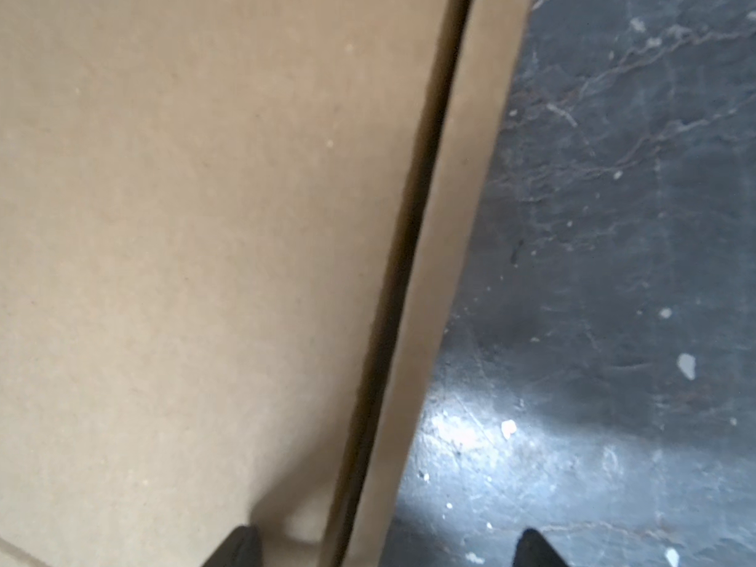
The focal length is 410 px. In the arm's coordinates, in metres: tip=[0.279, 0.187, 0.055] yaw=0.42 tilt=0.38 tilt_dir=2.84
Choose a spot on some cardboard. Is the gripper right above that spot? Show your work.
Cardboard: pixel (137, 136)
Going straight down, the gripper lands at: (423, 443)
Offset right in the image: about -0.053 m
Offset up in the image: about 0.084 m
Image right, in the arm's axes = (cos(yaw), sin(yaw)) = (cos(0.42), sin(0.42)) = (0.913, 0.408)
Image up, in the arm's axes = (-sin(yaw), cos(yaw)) = (-0.408, 0.913)
Move = offset right * image right + offset up * image up = -0.053 * (0.913, 0.408) + 0.084 * (-0.408, 0.913) = (-0.083, 0.055) m
Target = tip + move = (0.279, 0.187) + (-0.083, 0.055) = (0.196, 0.242) m
Distance to move = sqrt((-0.083)^2 + 0.055^2) = 0.100 m
Lined up (within 0.02 m)? 0.100 >= 0.02, so no
